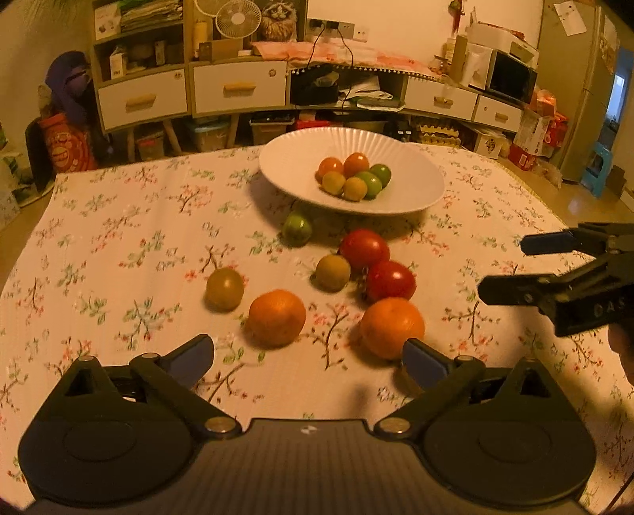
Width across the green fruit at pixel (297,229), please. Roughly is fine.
3 cm.
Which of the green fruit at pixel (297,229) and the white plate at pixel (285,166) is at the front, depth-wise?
The green fruit.
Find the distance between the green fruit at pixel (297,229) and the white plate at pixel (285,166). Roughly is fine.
11 cm.
